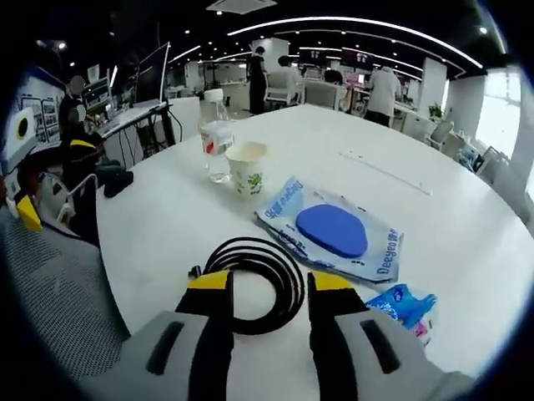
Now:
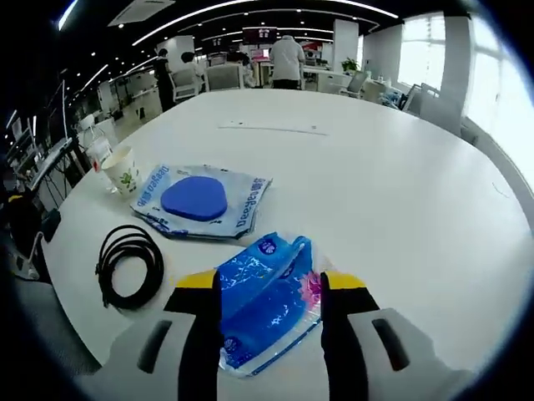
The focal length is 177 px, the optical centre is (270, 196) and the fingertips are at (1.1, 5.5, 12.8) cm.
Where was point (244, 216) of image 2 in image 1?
[386, 265]
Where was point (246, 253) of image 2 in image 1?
[382, 298]
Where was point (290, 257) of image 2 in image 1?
[422, 310]
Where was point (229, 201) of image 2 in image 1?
[370, 245]
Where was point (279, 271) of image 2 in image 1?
[408, 318]
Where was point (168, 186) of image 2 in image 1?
[305, 207]
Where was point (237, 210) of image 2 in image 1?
[377, 256]
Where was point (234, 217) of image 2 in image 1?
[374, 262]
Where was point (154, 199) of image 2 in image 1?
[286, 215]
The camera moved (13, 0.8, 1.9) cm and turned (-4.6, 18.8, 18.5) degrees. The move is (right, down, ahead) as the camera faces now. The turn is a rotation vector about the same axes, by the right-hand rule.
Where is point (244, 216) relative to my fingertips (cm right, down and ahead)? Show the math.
In image 1: (386, 265)
Lens distortion: too large to triangulate
Estimated depth: about 20.4 cm
Right of the camera = (x - centre x) * depth / focal length = (244 - 270) * 20.4 / 177 = -3.0 cm
Down from the camera = (y - centre y) * depth / focal length = (216 - 196) * 20.4 / 177 = 2.3 cm
From the fingertips = (right, down, depth) - fingertips = (-3.0, 2.3, 20.4) - (1.1, 5.5, 12.8) = (-4.1, -3.2, 7.6) cm
If I closed now, would that point be between the fingertips? no
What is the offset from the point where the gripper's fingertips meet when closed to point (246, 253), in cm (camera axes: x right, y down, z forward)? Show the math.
In image 1: (382, 298)
Lens distortion: too large to triangulate
Estimated depth: about 17.9 cm
Right of the camera: about -2.5 cm
Down from the camera: about 6.0 cm
From the fingertips = (right, down, depth) - fingertips = (-2.5, 6.0, 17.9) - (1.1, 5.5, 12.8) = (-3.6, 0.5, 5.1) cm
If I closed now, would that point be between the fingertips? no
